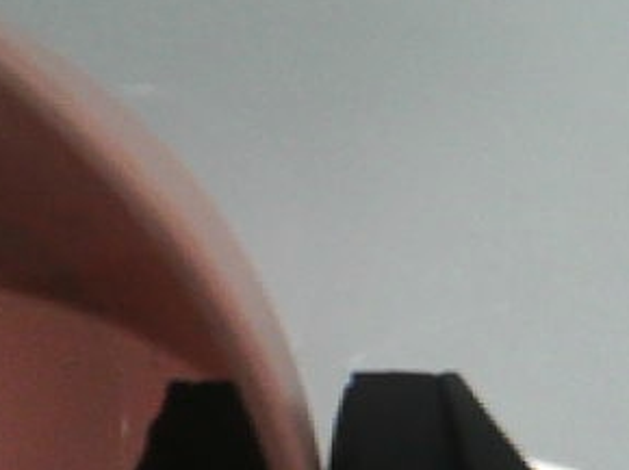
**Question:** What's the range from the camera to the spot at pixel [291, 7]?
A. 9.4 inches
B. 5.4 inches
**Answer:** A

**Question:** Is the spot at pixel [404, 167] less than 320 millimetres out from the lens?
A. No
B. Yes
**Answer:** B

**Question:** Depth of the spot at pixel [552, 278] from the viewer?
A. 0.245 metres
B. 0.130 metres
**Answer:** A

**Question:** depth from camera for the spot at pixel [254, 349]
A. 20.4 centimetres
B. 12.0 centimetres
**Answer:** A

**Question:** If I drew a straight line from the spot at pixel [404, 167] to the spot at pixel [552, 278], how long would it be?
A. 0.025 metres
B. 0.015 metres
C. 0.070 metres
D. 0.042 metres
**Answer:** D

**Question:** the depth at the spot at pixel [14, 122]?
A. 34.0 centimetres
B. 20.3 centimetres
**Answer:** B

